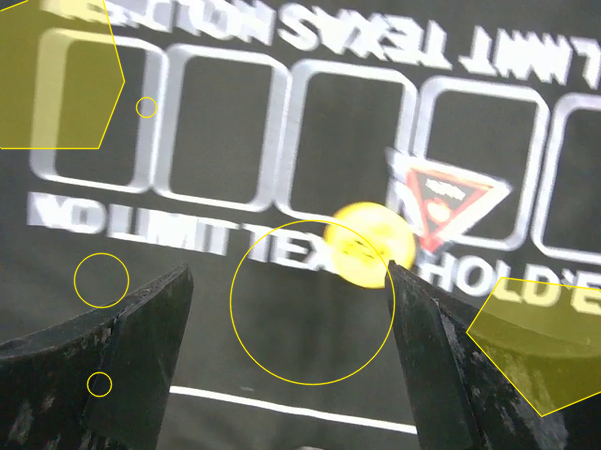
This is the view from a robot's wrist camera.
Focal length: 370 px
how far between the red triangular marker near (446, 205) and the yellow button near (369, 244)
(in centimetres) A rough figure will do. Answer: 5 cm.
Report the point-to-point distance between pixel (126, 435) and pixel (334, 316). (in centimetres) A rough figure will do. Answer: 15 cm.
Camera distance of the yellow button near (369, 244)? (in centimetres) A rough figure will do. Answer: 23 cm.
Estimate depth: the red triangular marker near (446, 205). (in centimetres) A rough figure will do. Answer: 23 cm.
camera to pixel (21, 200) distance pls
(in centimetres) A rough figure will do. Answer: 24 cm.
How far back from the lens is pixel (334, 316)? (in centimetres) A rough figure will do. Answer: 23 cm.
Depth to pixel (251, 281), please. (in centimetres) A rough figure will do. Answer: 24 cm.
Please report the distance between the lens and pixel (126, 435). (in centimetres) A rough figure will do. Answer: 9 cm.
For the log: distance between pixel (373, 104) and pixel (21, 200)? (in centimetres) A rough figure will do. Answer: 24 cm.
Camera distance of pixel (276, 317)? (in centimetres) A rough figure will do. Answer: 24 cm.
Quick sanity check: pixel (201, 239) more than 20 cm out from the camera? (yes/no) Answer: Yes.
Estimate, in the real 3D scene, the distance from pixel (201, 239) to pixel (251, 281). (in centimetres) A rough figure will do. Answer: 4 cm.
